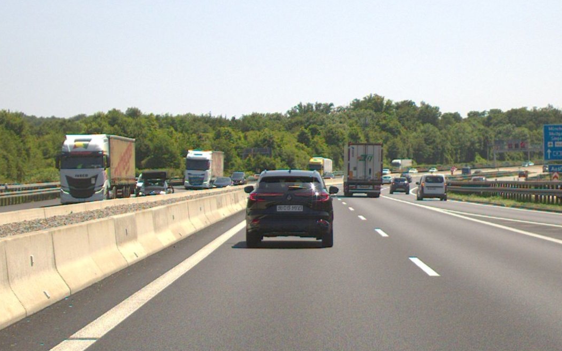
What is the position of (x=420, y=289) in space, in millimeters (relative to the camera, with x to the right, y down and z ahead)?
(1784, 1448, 23283)

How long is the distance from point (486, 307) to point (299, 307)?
209 centimetres

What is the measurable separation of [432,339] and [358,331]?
1.02m

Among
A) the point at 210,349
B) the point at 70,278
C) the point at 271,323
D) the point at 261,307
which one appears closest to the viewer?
the point at 210,349

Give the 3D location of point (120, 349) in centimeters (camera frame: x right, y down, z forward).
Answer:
(-137, 147, 1558)

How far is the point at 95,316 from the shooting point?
18.9 m

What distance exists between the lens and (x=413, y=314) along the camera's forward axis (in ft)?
63.0

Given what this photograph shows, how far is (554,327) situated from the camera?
17.7m

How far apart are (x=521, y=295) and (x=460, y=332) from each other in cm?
526

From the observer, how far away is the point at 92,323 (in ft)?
59.3

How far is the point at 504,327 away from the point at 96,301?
17.1 feet

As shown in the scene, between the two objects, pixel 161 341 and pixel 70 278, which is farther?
pixel 70 278

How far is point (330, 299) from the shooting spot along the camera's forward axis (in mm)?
21433

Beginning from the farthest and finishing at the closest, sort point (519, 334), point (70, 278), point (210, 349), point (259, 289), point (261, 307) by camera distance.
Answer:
point (259, 289) → point (70, 278) → point (261, 307) → point (519, 334) → point (210, 349)

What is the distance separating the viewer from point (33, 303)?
18.8m

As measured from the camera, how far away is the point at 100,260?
25.1 meters

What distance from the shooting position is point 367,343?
631 inches

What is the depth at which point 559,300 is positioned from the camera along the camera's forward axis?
69.3 ft

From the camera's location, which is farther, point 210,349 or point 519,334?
point 519,334

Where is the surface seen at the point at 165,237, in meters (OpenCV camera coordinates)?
(-2.21, 1.18, 34.75)

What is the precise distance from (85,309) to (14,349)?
4.49 m

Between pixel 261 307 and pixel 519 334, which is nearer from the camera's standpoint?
pixel 519 334

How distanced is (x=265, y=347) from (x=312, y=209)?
20.2 metres
